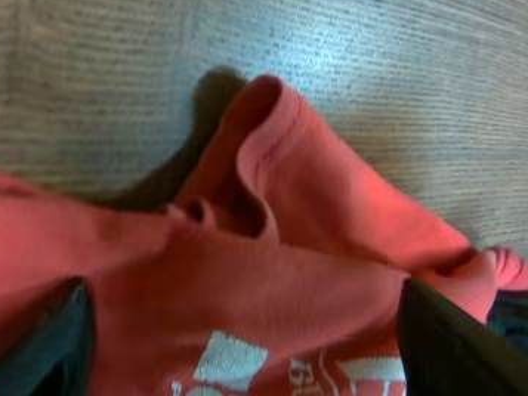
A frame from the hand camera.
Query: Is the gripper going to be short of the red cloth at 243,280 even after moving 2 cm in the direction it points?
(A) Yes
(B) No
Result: (B) No
